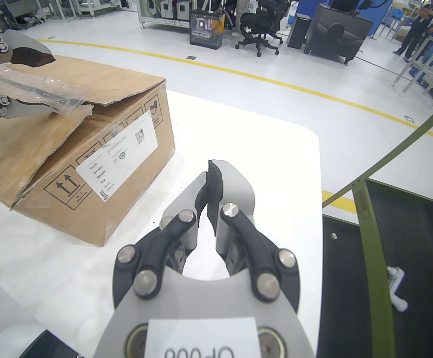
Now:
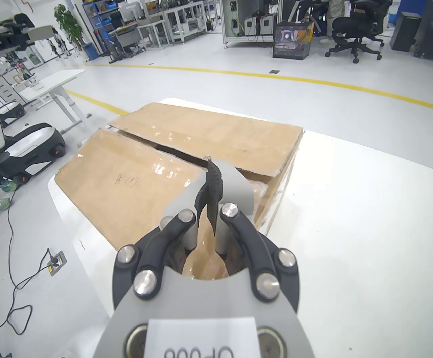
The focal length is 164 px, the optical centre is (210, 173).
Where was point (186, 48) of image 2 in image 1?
[97, 23]
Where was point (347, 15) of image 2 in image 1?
[254, 11]
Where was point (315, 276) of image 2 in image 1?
hidden
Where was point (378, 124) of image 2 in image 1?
[274, 107]
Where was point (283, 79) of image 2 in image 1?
[200, 66]
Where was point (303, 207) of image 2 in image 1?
[190, 155]
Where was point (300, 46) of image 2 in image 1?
[214, 36]
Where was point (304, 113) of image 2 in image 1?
[218, 97]
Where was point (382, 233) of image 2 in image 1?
[247, 165]
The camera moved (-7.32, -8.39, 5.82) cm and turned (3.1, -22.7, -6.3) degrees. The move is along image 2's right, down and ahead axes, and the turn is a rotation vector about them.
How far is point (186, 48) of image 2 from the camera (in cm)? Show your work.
Match in image 1: (97, 23)
Lens distortion: too large to triangulate
Estimated depth ~ 366.9 cm
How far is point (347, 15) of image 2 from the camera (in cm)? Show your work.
Match in image 1: (254, 11)
Lens distortion: too large to triangulate
Estimated depth ~ 199.4 cm
